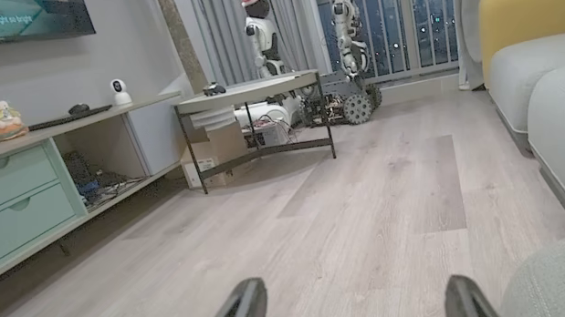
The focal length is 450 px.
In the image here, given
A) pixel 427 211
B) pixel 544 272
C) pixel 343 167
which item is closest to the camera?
pixel 544 272

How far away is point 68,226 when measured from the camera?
182.8cm

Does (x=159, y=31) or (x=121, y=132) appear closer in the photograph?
(x=121, y=132)

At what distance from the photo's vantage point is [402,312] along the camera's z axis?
0.967 metres

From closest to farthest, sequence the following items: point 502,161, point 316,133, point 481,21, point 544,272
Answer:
point 544,272
point 502,161
point 481,21
point 316,133

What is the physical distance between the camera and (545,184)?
1.410m

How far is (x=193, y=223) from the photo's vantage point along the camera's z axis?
1990 mm

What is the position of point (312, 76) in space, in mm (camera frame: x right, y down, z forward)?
(157, -394, 2341)

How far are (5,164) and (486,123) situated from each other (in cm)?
211.2

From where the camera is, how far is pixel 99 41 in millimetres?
2715

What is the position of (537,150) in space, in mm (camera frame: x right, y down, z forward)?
(834, -29, 1416)

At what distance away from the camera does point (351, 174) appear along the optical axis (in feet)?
6.796

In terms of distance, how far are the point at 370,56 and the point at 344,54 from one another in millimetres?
439

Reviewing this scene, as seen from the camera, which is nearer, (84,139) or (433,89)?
(84,139)

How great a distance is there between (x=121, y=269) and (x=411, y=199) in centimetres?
107.3

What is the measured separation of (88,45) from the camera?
8.688 ft

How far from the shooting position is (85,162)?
7.795ft

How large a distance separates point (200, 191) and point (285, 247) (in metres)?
1.056

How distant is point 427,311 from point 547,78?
0.941 metres

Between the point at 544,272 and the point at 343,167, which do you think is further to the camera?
the point at 343,167

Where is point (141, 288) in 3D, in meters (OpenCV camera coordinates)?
(-0.447, 0.421, 1.505)

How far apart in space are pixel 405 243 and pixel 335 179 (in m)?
0.786

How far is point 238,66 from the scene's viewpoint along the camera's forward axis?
12.138 feet
